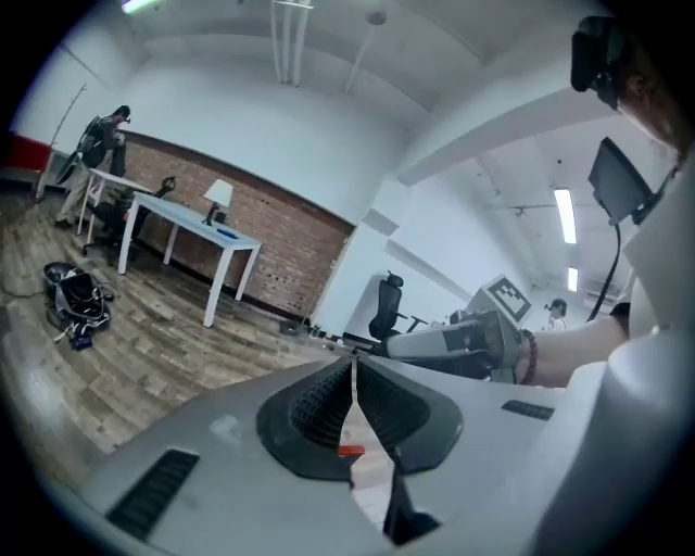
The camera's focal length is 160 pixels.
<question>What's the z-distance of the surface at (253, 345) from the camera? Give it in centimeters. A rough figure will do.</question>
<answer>About 121 centimeters from the camera.</answer>
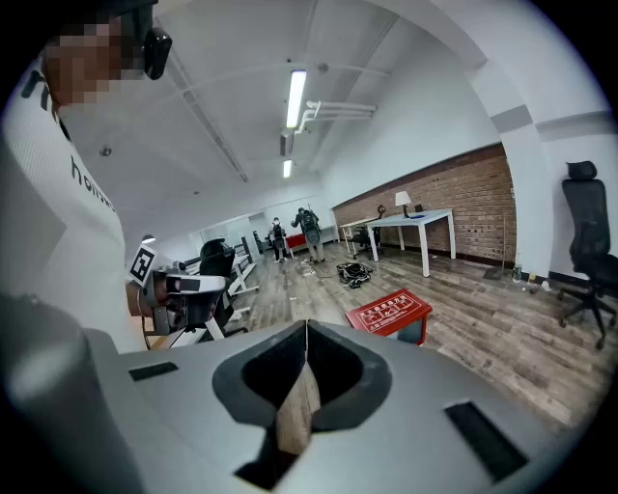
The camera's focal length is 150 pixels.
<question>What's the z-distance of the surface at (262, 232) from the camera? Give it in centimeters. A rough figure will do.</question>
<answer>About 593 centimeters from the camera.</answer>
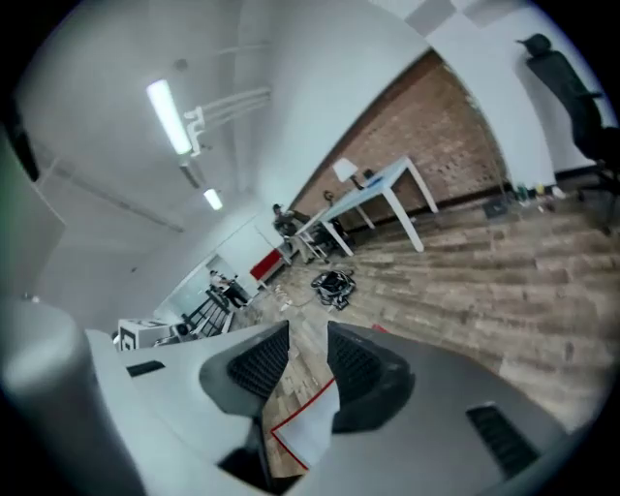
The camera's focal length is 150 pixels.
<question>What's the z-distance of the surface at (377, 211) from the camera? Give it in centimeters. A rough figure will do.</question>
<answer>About 221 centimeters from the camera.</answer>
